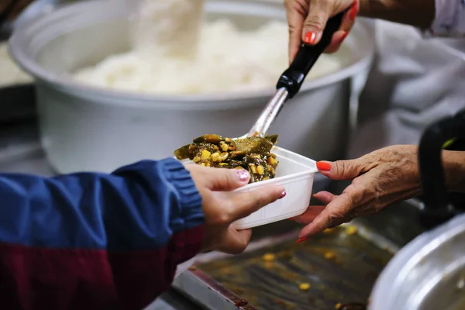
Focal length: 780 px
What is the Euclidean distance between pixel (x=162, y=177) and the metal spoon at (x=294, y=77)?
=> 12.8 inches.
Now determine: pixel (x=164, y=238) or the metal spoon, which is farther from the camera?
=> The metal spoon.
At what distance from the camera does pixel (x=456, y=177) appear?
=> 30.7 inches.
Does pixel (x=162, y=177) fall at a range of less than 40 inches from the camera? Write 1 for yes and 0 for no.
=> 1
